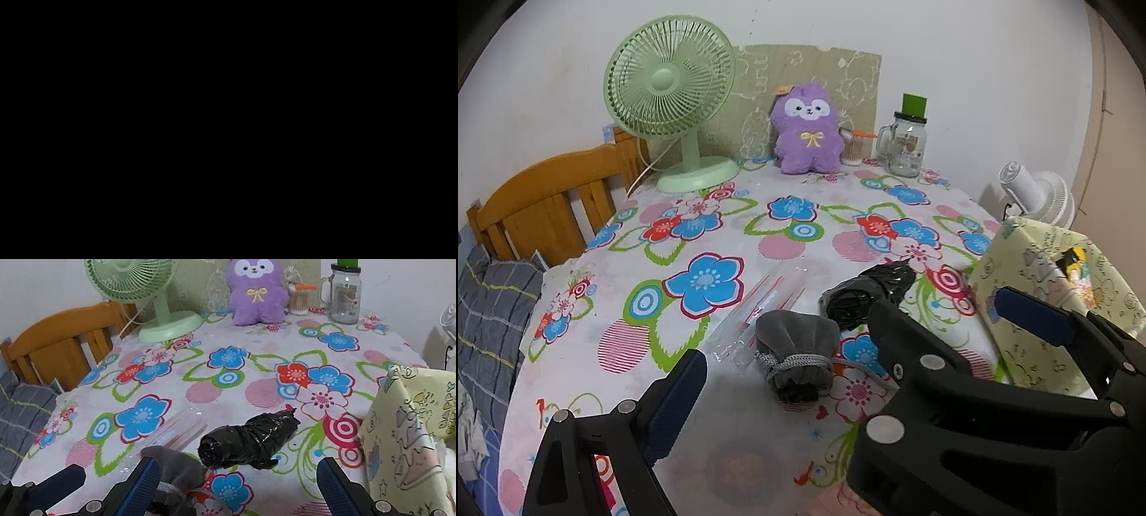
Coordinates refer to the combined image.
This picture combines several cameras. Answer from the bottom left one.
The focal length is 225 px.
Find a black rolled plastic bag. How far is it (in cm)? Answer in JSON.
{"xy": [250, 438], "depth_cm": 19.8}
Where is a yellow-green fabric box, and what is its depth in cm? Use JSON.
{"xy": [411, 434], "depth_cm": 10.6}
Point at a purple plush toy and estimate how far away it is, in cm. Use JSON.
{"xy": [256, 286], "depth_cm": 45.8}
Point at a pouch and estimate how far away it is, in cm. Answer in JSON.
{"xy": [174, 470], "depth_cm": 17.8}
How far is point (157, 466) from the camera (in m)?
0.111
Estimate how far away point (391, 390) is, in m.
0.141
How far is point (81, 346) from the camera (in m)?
0.708
